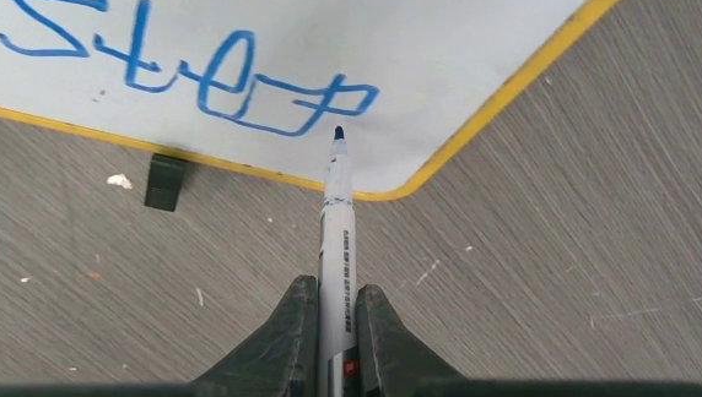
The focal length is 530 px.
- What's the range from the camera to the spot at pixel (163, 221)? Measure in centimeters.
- 24.0 cm
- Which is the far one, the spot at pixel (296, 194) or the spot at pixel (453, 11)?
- The spot at pixel (296, 194)
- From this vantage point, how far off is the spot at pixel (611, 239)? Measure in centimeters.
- 29.3 cm
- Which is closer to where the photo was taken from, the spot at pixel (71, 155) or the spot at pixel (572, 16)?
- The spot at pixel (572, 16)
